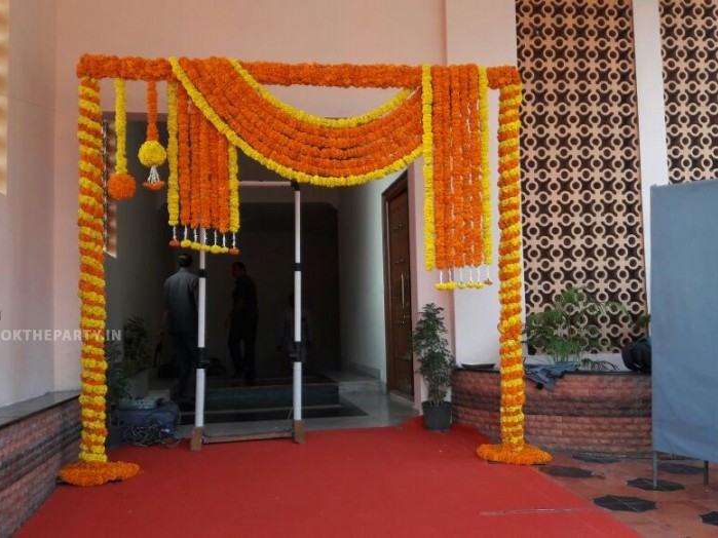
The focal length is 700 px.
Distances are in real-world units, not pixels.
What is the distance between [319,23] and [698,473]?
15.1 feet

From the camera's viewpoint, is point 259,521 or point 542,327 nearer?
point 259,521

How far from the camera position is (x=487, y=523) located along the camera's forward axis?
349 cm

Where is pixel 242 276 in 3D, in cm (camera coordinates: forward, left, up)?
(916, 151, -10)

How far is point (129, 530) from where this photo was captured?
11.4 ft

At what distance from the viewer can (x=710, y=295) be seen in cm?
397

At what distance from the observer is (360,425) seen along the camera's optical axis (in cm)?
618

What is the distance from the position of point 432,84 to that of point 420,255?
175cm

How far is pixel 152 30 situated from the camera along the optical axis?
5.86 m

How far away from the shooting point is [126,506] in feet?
12.7

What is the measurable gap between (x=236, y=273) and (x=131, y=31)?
377 cm

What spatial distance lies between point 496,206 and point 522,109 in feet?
2.97

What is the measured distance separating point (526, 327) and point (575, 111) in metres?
1.98

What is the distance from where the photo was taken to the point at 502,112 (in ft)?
16.6

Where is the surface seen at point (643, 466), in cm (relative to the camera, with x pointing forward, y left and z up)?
(472, -194, -135)

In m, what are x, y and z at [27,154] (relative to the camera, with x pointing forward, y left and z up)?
(4.75, 2.23, 0.77)

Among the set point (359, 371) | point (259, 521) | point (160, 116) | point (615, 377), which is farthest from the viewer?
point (359, 371)

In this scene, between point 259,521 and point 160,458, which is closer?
point 259,521

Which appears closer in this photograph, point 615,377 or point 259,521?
point 259,521

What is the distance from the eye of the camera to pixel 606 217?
20.1 ft

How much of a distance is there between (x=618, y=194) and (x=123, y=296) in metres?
5.19

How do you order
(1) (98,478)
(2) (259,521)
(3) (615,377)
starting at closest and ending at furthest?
(2) (259,521), (1) (98,478), (3) (615,377)

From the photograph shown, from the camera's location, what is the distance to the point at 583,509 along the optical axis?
12.1 feet
